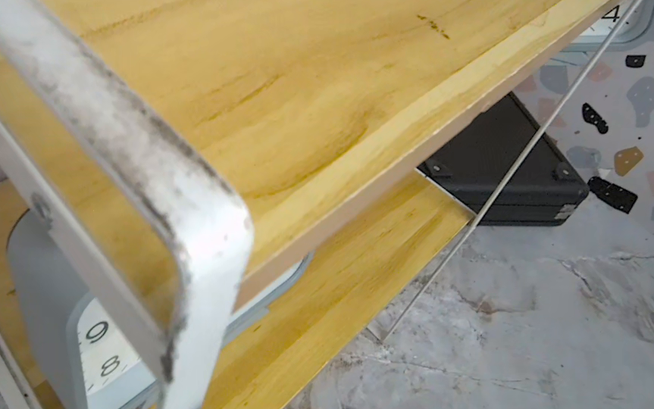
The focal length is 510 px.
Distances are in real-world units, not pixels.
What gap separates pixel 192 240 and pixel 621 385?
57.9cm

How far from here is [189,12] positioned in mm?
127

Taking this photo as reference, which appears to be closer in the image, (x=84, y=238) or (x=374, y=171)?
(x=84, y=238)

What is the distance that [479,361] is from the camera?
0.514 metres

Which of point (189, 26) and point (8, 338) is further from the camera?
point (8, 338)

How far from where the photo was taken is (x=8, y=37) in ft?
0.222

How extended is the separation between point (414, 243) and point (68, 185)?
28.6cm

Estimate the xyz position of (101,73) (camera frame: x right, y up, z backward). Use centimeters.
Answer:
(-3.3, 1.8, -6.9)

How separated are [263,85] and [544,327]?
51.4cm

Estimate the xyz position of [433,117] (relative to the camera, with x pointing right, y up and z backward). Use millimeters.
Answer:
(24, 20, -131)

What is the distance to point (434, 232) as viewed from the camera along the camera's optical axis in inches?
14.26

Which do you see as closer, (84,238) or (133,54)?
(84,238)

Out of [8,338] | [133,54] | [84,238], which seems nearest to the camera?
[84,238]

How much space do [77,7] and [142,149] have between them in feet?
0.248

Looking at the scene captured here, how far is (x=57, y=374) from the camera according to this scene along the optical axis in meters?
0.187

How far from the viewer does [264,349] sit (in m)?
0.269

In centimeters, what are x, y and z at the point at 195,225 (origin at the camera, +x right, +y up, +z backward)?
(-1.6, -0.2, -6.0)

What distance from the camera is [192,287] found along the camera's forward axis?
0.062 meters

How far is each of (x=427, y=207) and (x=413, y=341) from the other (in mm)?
172

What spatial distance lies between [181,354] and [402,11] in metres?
0.124

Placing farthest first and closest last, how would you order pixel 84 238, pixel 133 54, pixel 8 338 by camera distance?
pixel 8 338, pixel 133 54, pixel 84 238

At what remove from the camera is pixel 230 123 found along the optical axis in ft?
0.345

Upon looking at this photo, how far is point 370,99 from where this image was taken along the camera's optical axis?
12.7cm
